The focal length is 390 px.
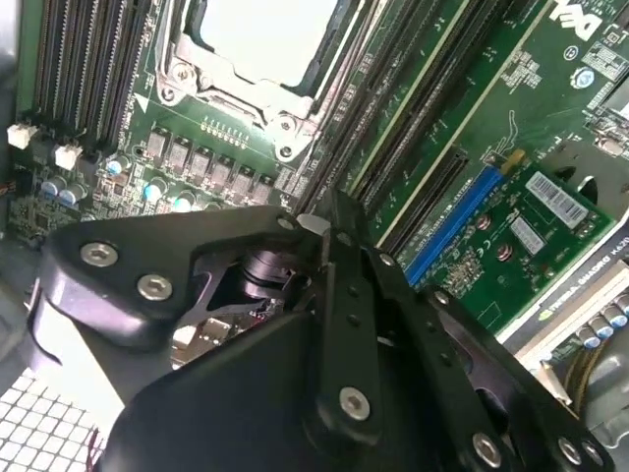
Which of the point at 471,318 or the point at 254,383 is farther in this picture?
the point at 471,318

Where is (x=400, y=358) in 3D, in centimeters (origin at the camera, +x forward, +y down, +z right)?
(9.2, 3.0, 2.1)

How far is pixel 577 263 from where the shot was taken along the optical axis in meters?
0.117

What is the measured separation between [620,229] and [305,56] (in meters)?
0.121

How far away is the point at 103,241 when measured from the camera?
0.076m

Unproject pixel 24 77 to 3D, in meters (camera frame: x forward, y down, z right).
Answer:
(0.166, -0.067, -0.125)

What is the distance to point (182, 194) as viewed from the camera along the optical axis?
18.7 cm

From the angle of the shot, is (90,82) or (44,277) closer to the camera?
(44,277)

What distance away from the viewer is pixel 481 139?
0.169m

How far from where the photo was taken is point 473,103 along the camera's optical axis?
135mm

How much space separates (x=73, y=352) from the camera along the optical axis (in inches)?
2.72

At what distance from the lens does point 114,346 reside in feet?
0.225

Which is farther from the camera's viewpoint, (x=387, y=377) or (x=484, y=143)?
(x=484, y=143)

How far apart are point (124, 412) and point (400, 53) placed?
149 millimetres

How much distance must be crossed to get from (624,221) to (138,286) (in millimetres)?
128

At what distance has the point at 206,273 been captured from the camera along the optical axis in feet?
0.324

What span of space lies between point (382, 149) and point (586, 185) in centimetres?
7.7
